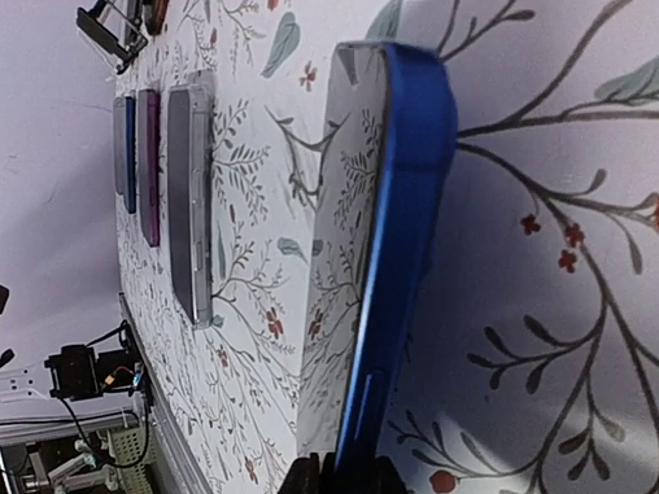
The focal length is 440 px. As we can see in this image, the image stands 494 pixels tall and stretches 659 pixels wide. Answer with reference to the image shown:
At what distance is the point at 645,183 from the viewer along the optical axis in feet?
0.20

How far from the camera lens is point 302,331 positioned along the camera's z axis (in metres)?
0.17

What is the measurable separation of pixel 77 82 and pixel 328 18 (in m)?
0.76

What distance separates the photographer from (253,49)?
181mm

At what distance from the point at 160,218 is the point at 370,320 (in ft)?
1.18

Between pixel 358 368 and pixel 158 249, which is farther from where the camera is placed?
pixel 158 249

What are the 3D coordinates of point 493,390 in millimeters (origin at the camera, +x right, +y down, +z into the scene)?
(37, 33, 92)

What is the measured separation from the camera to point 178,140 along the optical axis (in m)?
0.25

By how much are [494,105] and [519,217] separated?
2.4cm

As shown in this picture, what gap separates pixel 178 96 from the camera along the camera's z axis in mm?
248

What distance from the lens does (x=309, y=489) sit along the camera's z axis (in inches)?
2.99

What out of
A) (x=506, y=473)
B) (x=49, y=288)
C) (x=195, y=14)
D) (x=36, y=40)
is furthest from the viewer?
(x=49, y=288)

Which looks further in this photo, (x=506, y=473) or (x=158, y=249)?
(x=158, y=249)

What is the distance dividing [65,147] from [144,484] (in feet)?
2.69

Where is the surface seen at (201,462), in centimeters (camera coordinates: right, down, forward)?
(-12.1, 20.2, 37.1)

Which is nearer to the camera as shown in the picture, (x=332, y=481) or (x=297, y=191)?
(x=332, y=481)

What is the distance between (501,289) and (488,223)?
14 mm

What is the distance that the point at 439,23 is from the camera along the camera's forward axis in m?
0.09

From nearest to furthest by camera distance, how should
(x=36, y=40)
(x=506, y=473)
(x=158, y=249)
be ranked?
(x=506, y=473) < (x=158, y=249) < (x=36, y=40)

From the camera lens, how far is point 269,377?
20.0 cm

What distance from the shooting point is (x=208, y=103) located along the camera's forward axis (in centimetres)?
22.5

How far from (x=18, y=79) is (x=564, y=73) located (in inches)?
34.12

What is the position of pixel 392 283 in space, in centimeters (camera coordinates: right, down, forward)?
(0.9, 0.5, 6.0)
